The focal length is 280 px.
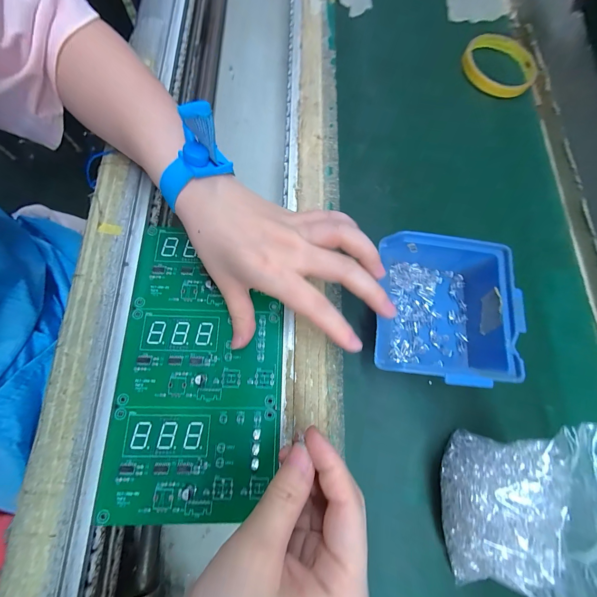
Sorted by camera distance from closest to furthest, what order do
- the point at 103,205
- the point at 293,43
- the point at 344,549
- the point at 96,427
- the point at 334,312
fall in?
the point at 344,549 → the point at 334,312 → the point at 96,427 → the point at 103,205 → the point at 293,43

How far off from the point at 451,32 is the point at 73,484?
23.59 inches

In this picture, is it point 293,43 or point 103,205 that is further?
point 293,43

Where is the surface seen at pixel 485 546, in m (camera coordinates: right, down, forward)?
(0.107, 0.143, 0.160)

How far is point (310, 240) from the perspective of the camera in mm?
192

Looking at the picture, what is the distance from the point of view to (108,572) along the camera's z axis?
20.9 centimetres

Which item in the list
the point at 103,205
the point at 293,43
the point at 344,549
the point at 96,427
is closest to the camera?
the point at 344,549

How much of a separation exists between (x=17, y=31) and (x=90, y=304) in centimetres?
19.4

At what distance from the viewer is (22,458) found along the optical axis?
0.982 ft

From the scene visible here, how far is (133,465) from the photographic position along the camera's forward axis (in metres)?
0.20

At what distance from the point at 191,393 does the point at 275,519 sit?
118mm

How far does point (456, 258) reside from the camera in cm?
22.6

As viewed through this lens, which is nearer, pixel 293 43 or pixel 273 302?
pixel 273 302

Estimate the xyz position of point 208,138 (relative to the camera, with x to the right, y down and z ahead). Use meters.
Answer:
(-0.059, -0.105, 0.182)

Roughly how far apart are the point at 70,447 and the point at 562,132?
52.1cm

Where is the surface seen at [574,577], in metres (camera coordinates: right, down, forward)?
(0.146, 0.148, 0.147)

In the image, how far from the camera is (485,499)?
16.7 cm

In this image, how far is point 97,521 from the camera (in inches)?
7.62

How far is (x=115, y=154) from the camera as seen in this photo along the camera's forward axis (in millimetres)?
257

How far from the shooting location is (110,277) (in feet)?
0.75

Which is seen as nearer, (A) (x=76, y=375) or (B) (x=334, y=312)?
(B) (x=334, y=312)

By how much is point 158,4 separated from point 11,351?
41.6 cm

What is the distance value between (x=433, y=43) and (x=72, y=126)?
1044 mm
